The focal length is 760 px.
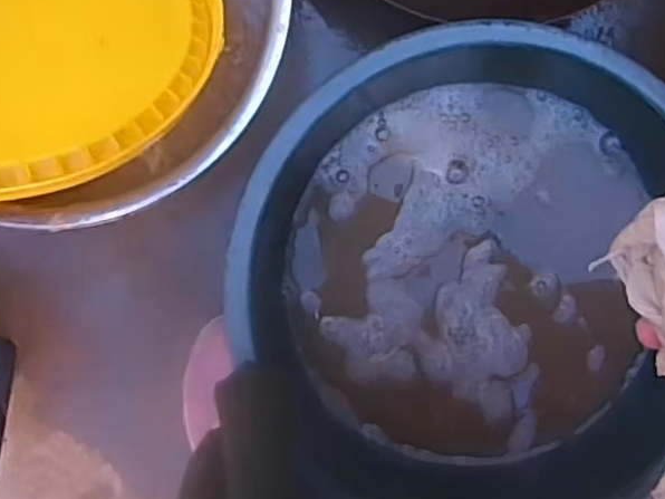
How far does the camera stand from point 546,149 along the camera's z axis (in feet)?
2.09

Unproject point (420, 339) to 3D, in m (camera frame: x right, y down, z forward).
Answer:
(0.080, 0.079, 0.660)

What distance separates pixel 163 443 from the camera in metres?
0.71

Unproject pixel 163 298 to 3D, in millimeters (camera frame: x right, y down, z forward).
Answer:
(-145, 43, 692)

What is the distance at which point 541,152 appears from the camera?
63.7cm

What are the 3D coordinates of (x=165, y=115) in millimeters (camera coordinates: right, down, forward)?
(-109, -90, 524)

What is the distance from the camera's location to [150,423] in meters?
0.71

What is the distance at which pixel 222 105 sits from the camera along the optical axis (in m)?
0.62

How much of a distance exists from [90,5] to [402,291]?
1.081ft

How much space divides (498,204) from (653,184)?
0.14 metres

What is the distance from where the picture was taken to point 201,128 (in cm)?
61.6

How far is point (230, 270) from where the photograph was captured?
56.4 cm

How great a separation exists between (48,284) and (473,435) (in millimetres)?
394

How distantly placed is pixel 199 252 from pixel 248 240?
0.437 feet

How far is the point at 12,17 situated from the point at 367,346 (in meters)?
0.37

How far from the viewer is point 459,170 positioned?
0.64 metres

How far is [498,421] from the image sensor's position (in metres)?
0.66

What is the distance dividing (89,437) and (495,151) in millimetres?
446
